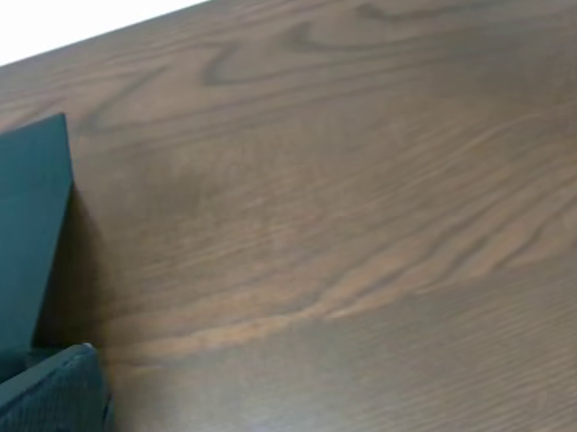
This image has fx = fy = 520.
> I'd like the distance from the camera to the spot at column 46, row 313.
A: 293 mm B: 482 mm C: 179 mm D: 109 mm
B
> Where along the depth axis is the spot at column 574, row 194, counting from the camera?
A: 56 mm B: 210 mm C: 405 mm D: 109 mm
C
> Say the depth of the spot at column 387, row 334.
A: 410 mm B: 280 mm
A
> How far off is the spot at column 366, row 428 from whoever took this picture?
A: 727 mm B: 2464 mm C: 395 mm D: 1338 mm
C
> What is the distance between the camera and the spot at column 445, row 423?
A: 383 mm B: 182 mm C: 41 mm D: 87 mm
A
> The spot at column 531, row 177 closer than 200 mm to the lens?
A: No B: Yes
A
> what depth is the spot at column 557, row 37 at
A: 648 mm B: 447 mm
B
